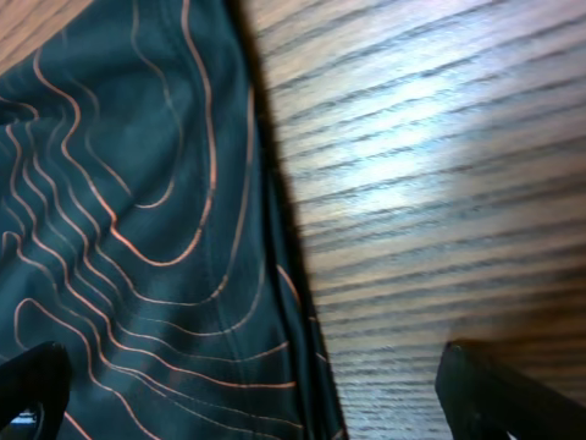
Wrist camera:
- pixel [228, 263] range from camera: 11.6 centimetres
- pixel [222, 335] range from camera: 12.1 centimetres
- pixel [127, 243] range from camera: 13.0 centimetres
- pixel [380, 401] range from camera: 11.1 centimetres
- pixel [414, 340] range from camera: 10.5 centimetres
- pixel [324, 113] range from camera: 10.4 centimetres
